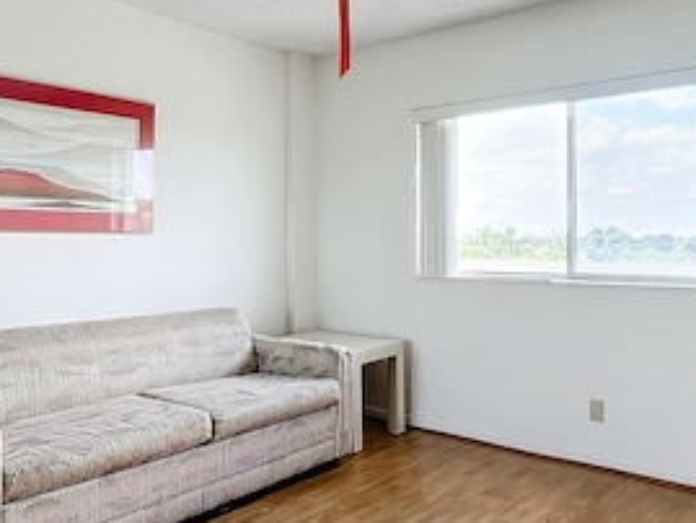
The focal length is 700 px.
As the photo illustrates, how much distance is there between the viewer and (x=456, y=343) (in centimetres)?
418

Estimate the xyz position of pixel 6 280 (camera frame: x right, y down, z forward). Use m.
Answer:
(-1.62, 0.09, 3.23)

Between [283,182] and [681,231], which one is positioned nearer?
[681,231]

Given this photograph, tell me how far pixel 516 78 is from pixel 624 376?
1679 mm

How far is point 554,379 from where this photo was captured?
3.81 meters

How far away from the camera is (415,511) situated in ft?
10.1

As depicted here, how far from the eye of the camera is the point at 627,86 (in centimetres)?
349

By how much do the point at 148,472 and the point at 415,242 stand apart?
2223mm

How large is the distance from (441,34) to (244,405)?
2.48 metres

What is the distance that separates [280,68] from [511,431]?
106 inches

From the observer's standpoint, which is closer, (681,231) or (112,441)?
(112,441)

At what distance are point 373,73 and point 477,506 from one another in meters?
2.68

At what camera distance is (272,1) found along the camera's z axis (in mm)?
3599

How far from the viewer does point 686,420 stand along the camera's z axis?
3.41m

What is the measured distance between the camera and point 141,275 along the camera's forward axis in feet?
12.5

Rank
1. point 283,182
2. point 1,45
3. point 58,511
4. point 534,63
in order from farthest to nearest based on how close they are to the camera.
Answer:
1. point 283,182
2. point 534,63
3. point 1,45
4. point 58,511

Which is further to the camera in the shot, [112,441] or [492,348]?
[492,348]

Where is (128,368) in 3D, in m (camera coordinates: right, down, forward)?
(-1.07, 0.51, 3.33)

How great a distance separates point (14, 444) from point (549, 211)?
2.86 metres

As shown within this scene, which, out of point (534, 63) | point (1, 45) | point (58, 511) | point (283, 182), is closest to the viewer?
point (58, 511)

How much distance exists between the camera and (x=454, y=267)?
13.9ft

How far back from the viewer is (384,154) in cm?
446

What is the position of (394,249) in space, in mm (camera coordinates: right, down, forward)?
(282, -82, 4431)
